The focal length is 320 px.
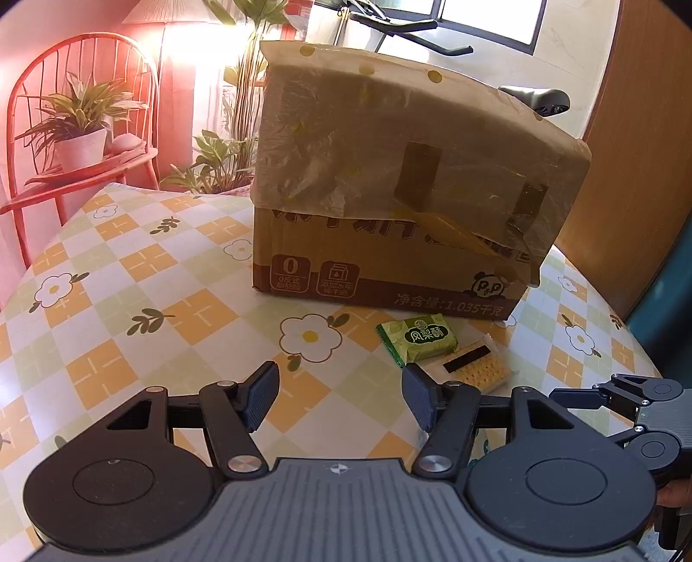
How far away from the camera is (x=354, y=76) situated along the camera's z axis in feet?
0.601

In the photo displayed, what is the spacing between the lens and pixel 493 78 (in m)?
0.955

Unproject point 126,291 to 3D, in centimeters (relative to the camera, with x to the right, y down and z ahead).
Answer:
(-22.2, -0.1, 28.2)

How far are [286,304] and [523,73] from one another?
125.7 centimetres

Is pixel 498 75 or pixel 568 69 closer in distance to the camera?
pixel 568 69

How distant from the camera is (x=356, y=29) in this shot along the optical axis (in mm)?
1167

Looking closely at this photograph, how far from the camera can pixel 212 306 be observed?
11.56 inches

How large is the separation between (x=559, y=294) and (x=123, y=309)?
58.1 cm

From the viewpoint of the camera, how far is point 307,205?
24.9 cm

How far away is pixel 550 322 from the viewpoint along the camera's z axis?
1.212 ft

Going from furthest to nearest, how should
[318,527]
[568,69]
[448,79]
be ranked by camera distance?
[568,69], [448,79], [318,527]

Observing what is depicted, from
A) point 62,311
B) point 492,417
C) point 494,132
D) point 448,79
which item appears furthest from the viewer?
point 62,311

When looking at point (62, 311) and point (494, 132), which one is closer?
point (494, 132)

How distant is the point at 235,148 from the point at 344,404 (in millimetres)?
926

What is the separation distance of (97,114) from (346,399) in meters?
0.795

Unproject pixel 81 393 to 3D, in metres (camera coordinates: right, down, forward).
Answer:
(-0.211, 0.082, 0.191)

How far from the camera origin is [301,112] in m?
0.201

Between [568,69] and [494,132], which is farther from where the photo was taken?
[568,69]

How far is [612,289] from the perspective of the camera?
1.609 feet

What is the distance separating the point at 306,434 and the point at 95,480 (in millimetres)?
189

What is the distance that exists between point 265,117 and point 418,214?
142mm

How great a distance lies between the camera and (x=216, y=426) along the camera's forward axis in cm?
7.2

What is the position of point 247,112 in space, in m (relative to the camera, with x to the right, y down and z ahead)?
(-0.289, -0.560, 0.864)
